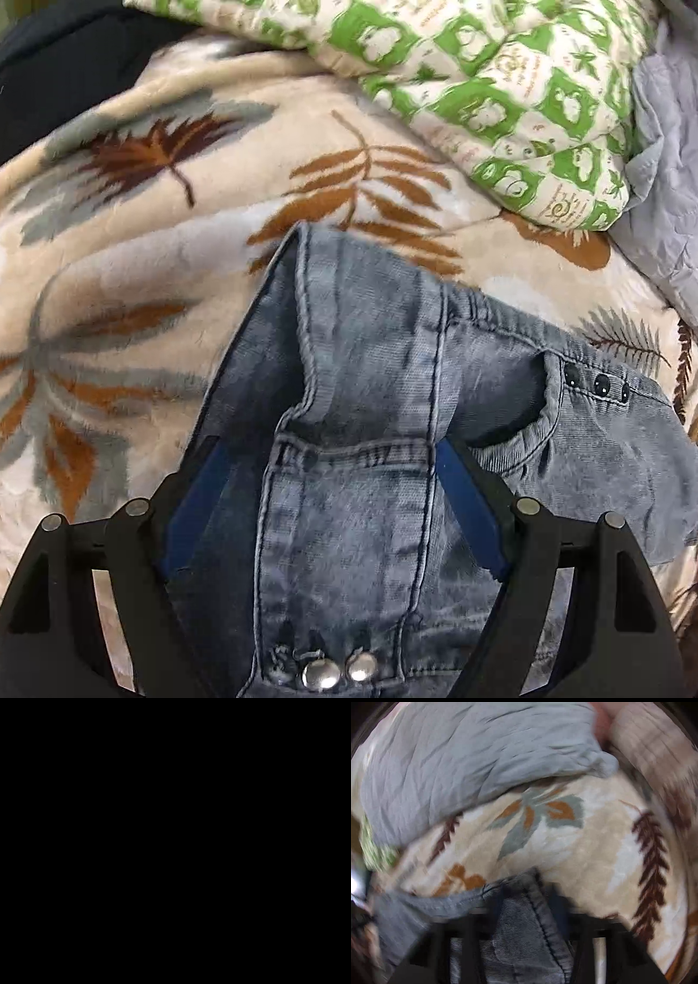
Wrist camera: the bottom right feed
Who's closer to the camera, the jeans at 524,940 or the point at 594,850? The jeans at 524,940.
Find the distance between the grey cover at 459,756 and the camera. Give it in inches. About 5.5 in.
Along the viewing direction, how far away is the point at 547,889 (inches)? About 4.8 in.
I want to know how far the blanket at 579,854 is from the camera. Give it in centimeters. About 13.1 cm.
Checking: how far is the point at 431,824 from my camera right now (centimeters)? About 21.8 cm.
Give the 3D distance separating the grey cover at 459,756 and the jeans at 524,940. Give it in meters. About 0.241 m.
